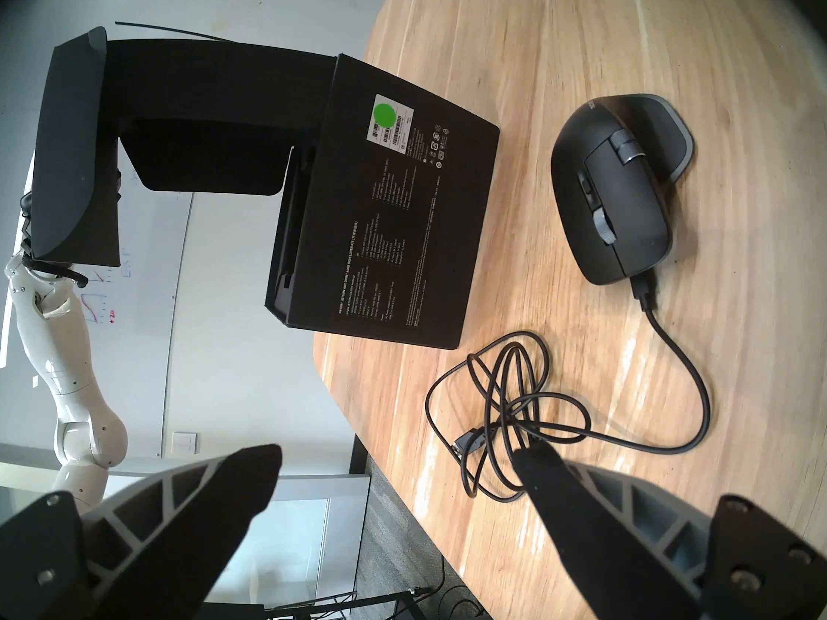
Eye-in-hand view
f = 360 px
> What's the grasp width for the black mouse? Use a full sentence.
The real width of the black mouse is roughly 6.5 cm.
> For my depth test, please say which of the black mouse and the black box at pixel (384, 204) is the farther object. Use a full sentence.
Of the two, the black mouse and the black box at pixel (384, 204), the farther is the black box.
